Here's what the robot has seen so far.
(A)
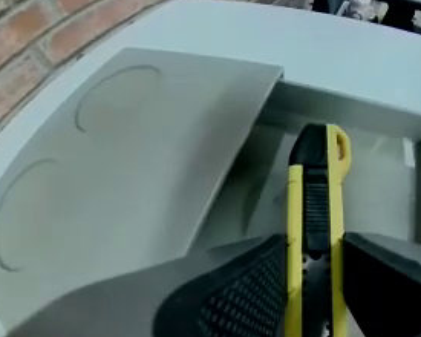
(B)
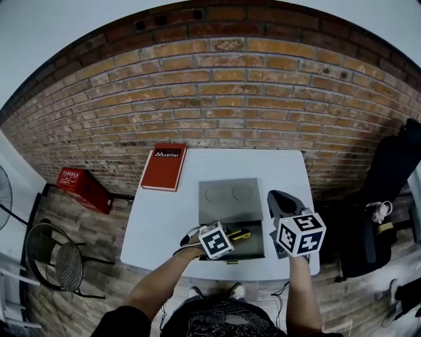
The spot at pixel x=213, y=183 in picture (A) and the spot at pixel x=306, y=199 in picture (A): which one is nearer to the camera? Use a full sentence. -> When the spot at pixel x=213, y=183 in picture (A) and the spot at pixel x=306, y=199 in picture (A) are compared by distance to the camera, the closer is the spot at pixel x=306, y=199 in picture (A).
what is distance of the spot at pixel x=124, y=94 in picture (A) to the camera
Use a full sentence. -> The estimated depth of the spot at pixel x=124, y=94 in picture (A) from the camera is 0.188 m.
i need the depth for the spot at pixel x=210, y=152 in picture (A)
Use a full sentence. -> The spot at pixel x=210, y=152 in picture (A) appears at a camera distance of 0.132 m.
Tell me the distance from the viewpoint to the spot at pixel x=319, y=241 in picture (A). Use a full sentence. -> The spot at pixel x=319, y=241 in picture (A) is at a depth of 0.098 m.
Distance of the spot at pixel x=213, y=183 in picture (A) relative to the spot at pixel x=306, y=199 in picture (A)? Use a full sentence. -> Going straight from the spot at pixel x=306, y=199 in picture (A) to the spot at pixel x=213, y=183 in picture (A) covers 0.047 m.
